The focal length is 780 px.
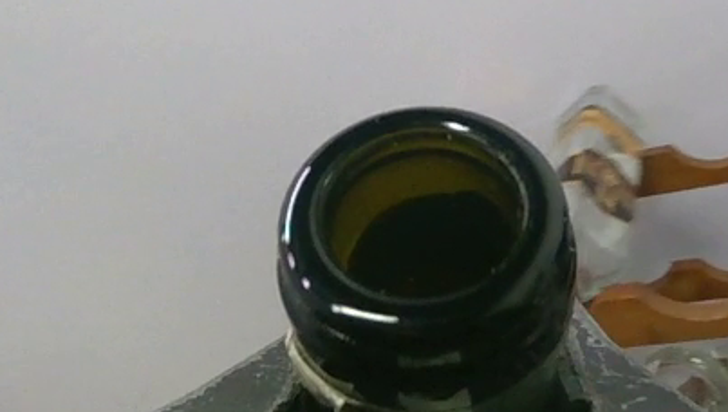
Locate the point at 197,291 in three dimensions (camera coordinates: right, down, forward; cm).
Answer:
(-13.4, 7.1, 67.7)

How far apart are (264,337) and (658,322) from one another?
0.364 metres

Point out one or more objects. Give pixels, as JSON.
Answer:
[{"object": "wine bottle", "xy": [427, 232]}]

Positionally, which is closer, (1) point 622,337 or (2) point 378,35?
(1) point 622,337

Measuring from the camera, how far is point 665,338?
440 millimetres

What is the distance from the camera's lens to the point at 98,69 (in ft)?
2.050

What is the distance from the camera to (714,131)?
69.6 centimetres

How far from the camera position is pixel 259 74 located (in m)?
0.639

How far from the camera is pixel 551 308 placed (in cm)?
8.0

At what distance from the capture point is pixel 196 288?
67.6cm

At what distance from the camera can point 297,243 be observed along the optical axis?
0.086m

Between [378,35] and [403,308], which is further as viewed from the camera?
[378,35]

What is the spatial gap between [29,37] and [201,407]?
590mm

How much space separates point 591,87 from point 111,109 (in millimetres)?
393

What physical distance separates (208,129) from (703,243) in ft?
1.539

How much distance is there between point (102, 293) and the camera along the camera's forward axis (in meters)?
0.668

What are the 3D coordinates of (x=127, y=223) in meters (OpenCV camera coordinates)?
(-0.183, 0.013, 0.656)

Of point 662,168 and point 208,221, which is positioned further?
point 208,221
